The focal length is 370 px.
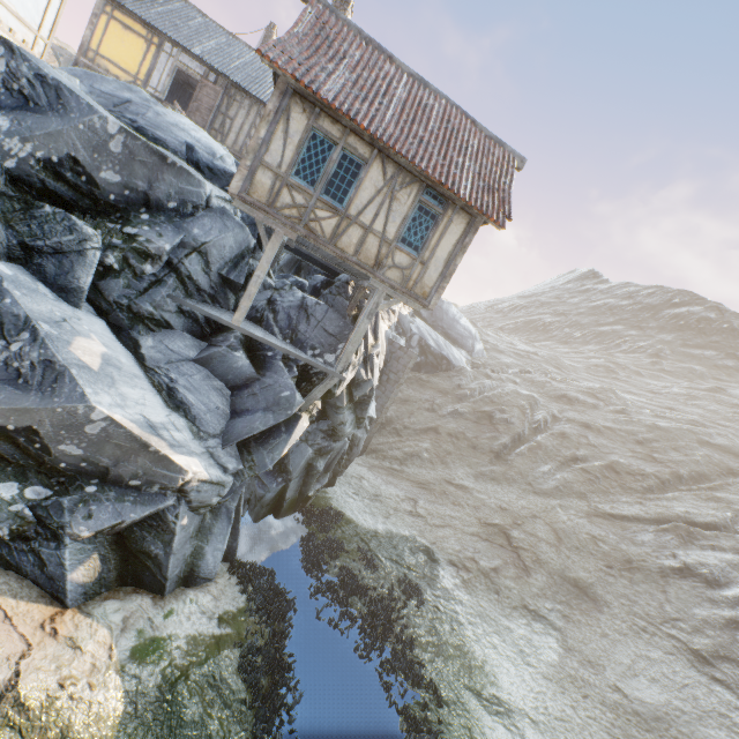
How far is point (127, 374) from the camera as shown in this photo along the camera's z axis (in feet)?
26.8

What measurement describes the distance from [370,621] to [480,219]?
42.6ft

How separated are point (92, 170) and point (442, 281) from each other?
8.91 m

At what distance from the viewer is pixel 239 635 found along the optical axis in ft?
29.3

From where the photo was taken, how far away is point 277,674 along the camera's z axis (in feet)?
29.5

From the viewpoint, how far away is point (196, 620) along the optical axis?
8648 mm

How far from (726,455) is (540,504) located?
2265cm

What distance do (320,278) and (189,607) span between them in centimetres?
1117

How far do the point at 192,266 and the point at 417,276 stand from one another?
6.26m

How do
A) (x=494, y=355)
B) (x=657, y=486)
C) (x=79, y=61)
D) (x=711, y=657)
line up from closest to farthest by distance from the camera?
(x=711, y=657) → (x=79, y=61) → (x=657, y=486) → (x=494, y=355)

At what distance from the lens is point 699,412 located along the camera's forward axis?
45.0m

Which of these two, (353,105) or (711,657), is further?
(711,657)

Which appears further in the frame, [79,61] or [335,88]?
[79,61]

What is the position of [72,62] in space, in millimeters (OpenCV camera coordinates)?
(-14057, -14494, 17469)

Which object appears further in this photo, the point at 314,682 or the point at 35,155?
the point at 314,682

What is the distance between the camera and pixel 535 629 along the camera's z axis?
566 inches

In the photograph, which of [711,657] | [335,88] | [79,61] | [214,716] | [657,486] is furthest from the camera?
[657,486]

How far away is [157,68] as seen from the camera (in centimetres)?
1795

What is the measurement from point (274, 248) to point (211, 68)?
1475 cm

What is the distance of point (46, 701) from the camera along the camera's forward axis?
571cm

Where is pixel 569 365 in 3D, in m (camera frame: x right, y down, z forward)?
(32.18, -0.65, 59.34)

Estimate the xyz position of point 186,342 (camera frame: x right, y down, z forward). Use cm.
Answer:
(-517, -77, 1043)

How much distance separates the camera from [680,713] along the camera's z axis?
1220 cm
